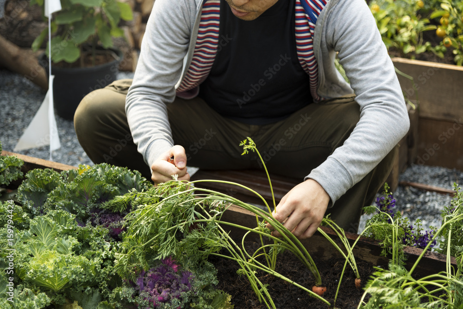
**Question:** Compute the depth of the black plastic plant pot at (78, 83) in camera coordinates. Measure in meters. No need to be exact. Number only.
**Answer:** 2.29

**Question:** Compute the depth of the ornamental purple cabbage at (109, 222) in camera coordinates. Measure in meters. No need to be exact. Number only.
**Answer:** 1.21

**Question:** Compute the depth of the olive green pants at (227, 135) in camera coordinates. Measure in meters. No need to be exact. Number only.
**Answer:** 1.50

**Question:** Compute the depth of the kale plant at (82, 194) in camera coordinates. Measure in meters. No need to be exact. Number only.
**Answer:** 1.23

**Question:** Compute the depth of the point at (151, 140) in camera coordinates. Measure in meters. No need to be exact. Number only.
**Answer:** 1.27

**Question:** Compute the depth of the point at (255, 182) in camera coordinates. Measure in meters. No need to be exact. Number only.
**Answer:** 1.50

